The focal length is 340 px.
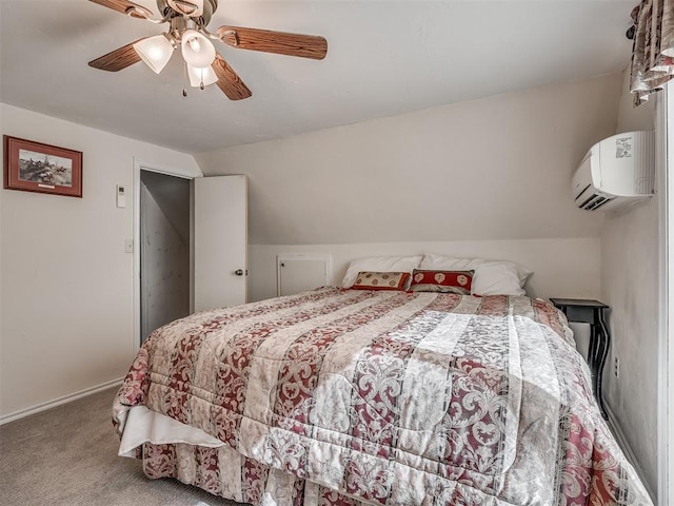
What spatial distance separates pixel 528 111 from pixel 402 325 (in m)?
1.78

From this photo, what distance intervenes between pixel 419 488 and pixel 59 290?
9.15 ft

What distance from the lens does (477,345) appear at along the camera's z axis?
47.7 inches

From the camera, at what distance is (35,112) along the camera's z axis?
2.42 m

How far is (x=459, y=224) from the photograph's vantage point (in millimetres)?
3055

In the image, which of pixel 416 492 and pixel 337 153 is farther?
pixel 337 153

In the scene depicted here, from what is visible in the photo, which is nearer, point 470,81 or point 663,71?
point 663,71

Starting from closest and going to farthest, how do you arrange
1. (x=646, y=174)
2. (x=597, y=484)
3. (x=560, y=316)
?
1. (x=597, y=484)
2. (x=646, y=174)
3. (x=560, y=316)

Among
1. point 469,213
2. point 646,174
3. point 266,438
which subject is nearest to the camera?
point 266,438

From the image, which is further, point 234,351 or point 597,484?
point 234,351

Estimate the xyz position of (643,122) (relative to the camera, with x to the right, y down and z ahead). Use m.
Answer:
(1.46, -0.62, 1.64)

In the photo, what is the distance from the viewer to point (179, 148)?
11.0 ft

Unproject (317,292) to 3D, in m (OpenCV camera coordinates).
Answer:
(-0.16, 0.33, 2.88)

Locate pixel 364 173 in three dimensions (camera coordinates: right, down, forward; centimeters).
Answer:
(25, -70, 303)

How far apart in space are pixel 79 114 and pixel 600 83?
11.4ft

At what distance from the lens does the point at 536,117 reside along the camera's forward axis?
2334 mm

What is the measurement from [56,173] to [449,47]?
9.00 ft

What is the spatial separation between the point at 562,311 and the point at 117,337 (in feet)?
11.3

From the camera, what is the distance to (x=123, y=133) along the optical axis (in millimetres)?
2875

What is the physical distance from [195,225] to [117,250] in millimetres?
876

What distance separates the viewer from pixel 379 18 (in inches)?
59.2

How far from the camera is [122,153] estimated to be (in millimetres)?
2947

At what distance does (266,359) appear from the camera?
131cm
